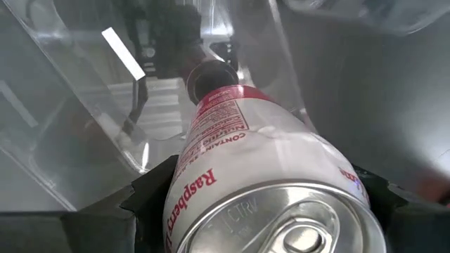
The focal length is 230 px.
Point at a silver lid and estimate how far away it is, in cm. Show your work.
Location: (285, 218)
Endpoints: (202, 217), (374, 217)
Apparent size = 374 − 202 = 172 px
Real size ≈ 4.8 cm
Distance from the camera = focal length × real size ÷ apparent size = 230 × 4.8 ÷ 172 = 6.4 cm
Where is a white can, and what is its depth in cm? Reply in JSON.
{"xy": [252, 147], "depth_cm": 7.4}
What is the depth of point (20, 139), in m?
0.206
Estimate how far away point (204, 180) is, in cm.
6.7
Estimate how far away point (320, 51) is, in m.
0.222
